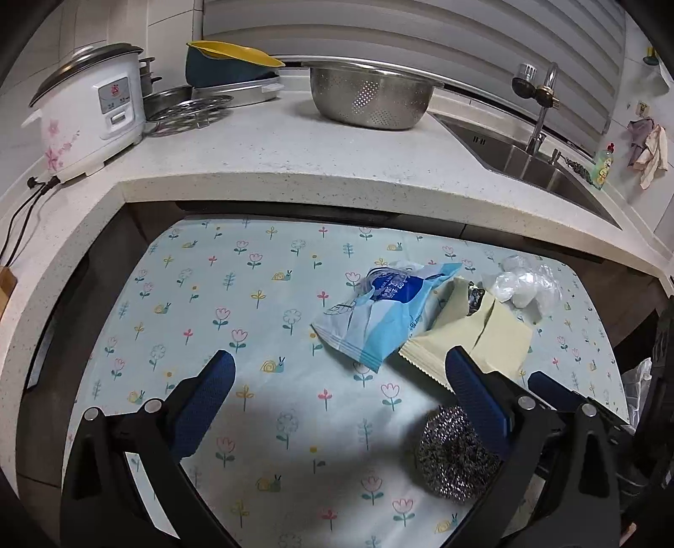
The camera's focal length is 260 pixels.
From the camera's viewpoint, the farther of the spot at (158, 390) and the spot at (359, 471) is the spot at (158, 390).
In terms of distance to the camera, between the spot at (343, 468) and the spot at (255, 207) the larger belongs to the spot at (255, 207).
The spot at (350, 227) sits 320 mm from the camera.
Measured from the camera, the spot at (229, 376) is 103 mm away.
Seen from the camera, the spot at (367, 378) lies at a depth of 196 mm.
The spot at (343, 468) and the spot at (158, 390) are 164 mm apart.
